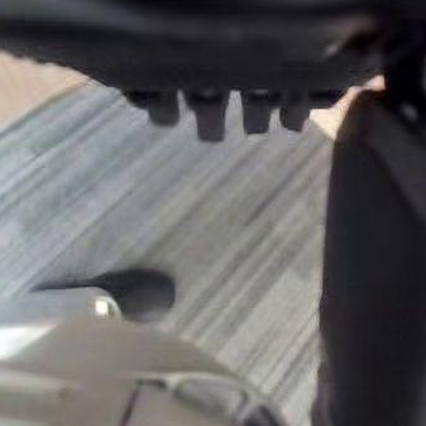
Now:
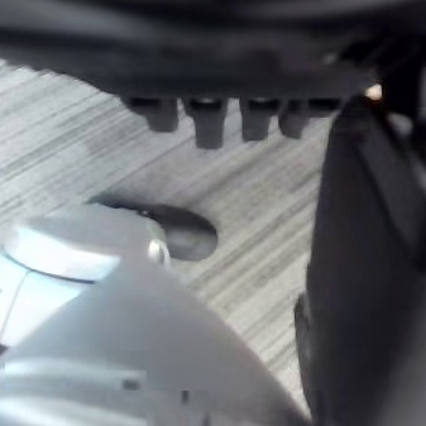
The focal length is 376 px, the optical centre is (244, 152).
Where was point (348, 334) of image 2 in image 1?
on the gripper
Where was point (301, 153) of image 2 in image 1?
[249, 183]
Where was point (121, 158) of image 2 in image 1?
[59, 228]
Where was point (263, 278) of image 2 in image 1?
[233, 325]
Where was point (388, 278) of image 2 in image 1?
on the gripper
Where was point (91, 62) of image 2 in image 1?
on the gripper
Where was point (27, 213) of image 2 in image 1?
out of view
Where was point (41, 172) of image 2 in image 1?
out of view
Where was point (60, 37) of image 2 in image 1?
on the gripper
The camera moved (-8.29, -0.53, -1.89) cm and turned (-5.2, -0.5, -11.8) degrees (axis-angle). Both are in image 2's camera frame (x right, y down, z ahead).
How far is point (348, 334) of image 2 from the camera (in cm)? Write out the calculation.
In image 1: it moves with the camera, so can't triangulate
Depth by eye ≈ 6.1 cm
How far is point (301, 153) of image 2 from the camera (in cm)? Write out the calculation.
In image 1: (249, 183)
Lens distortion: small
With the camera's turn undone = (249, 183) rotated by (5.2, 0.5, 11.8) degrees = (249, 150)
Disparity in x = 249 - 301 = -52 px
Pixels from centre = 249 - 244 = 5 px
Depth = (focal length · move right - pixels from centre · move ahead) / disparity = (376 · (-8.29) - 5 · (-1.89)) / (-52) = (-3117.04 - (-9.45)) / (-52) = -3107.59 / (-52) = 59.8 cm
